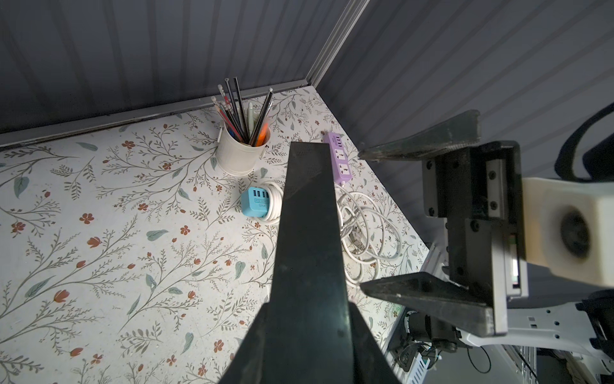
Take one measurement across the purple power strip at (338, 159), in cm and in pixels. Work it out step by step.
Actual size ~ 16.3 cm
Edges: (331, 132), (344, 182)
Size in the image = sqrt((344 - 331)**2 + (182 - 132)**2) = 52 px
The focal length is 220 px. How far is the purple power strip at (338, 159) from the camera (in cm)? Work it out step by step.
Distance = focal length * actual size / size in the image = 220 * 16.3 / 52 = 69.0 cm
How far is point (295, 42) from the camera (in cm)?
61.3
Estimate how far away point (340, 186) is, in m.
0.65
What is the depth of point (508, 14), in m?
0.46
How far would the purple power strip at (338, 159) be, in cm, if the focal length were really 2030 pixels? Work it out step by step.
Distance = focal length * actual size / size in the image = 2030 * 16.3 / 52 = 636.3 cm
